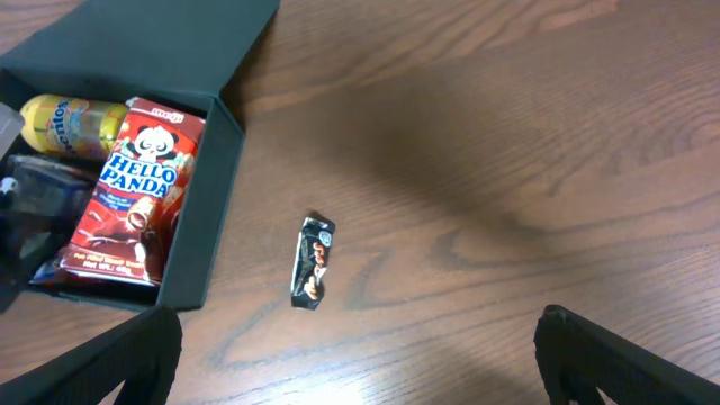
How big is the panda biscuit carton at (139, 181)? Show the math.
Physical size ≈ 14.0 cm
Endpoints: (107, 279), (165, 107)
Apparent size = √((165 - 107)² + (279 - 107)²) = 182 px
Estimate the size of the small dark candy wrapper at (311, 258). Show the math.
Physical size ≈ 8.2 cm
Endpoints: (304, 307), (318, 219)
Apparent size = √((318 - 304)² + (307 - 219)²) = 89 px
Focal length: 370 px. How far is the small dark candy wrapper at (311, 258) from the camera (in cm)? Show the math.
Depth = focal length · physical size / apparent size = 370 · 8.2 / 89 = 34.1 cm
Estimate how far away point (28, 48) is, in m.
0.326
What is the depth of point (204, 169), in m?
0.304
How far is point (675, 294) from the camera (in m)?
0.350
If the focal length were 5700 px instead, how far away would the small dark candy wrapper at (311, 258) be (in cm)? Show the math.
Depth = focal length · physical size / apparent size = 5700 · 8.2 / 89 = 525.2 cm
